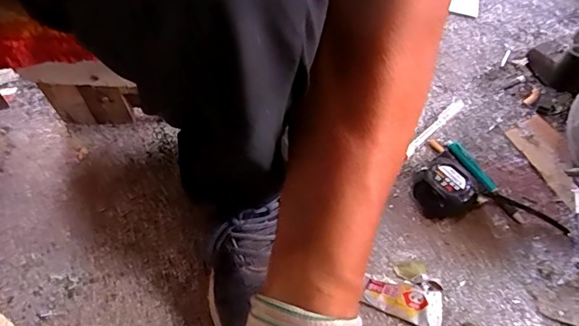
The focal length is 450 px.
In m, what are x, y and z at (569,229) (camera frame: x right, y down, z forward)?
(0.327, 0.077, 0.522)

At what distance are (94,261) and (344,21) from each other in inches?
15.74

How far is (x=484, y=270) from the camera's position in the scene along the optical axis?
0.50 m

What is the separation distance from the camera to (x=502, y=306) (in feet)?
1.57

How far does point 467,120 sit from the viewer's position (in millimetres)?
610

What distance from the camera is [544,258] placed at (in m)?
0.51

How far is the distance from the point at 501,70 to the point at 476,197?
9.28 inches

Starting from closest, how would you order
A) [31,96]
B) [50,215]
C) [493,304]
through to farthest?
[493,304] → [50,215] → [31,96]

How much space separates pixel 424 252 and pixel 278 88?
35.6cm

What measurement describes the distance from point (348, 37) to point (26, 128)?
0.51 meters

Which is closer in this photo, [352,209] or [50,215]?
[352,209]

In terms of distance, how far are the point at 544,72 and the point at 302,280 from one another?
1.763ft

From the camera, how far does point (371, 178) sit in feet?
0.90

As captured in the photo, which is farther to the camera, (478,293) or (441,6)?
(478,293)

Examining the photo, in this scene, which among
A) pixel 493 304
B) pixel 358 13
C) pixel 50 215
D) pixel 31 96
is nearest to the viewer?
pixel 358 13

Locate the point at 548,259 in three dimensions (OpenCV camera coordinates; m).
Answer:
(0.292, 0.109, 0.504)

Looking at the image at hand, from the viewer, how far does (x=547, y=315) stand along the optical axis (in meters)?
0.47

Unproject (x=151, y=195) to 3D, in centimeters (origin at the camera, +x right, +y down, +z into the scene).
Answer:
(-16.9, 4.0, 54.7)

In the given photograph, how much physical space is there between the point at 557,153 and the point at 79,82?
600mm

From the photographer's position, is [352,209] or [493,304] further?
[493,304]

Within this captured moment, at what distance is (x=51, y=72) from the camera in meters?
0.51

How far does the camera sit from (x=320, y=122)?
0.28 metres

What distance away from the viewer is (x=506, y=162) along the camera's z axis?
1.901 ft
